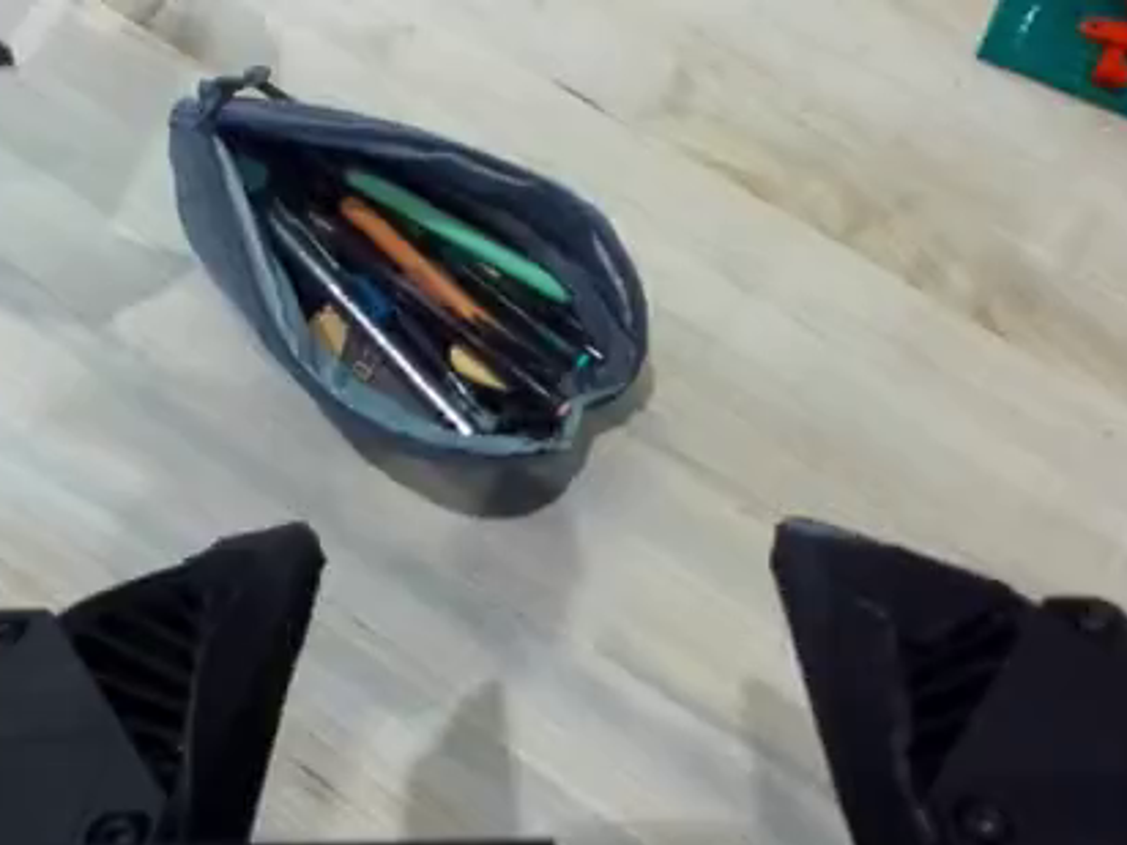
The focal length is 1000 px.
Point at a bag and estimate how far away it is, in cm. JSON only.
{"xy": [556, 228], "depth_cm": 40.1}
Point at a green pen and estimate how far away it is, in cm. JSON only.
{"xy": [378, 190], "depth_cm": 43.3}
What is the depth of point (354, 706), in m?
0.427
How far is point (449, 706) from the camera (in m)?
0.427
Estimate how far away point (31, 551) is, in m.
0.445
